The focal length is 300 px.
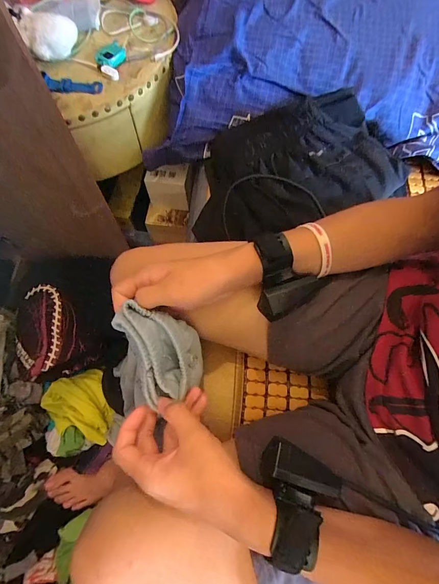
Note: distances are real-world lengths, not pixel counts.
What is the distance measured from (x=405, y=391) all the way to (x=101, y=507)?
0.344m

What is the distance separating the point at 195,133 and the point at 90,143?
192 mm

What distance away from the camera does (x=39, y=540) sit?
2.159ft

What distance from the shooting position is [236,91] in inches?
20.78

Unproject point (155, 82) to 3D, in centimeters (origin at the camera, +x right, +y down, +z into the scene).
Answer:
(-11.4, -37.5, 53.7)

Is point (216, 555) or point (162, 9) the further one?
point (162, 9)

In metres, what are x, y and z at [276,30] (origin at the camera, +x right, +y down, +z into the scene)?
(0.101, -0.466, 0.533)

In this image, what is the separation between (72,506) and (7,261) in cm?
70.8

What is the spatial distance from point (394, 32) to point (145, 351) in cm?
70.5

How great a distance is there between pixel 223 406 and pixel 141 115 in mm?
529

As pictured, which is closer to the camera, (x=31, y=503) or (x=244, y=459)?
(x=244, y=459)

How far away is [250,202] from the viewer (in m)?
0.463

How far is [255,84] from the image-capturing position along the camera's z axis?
1.739 feet

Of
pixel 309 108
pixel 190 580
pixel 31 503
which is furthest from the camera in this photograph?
pixel 31 503

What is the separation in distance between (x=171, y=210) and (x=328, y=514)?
0.687 metres

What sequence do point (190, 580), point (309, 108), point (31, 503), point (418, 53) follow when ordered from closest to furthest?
point (190, 580) → point (309, 108) → point (418, 53) → point (31, 503)

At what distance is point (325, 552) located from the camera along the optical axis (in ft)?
0.786

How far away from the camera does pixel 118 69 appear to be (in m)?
0.535

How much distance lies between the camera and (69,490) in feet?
2.379

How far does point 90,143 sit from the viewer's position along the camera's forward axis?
0.541 meters

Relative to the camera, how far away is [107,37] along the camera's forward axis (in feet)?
1.876

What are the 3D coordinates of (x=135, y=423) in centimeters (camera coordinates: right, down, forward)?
(-8.7, 13.6, 31.0)

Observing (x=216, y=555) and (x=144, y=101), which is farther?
(x=144, y=101)
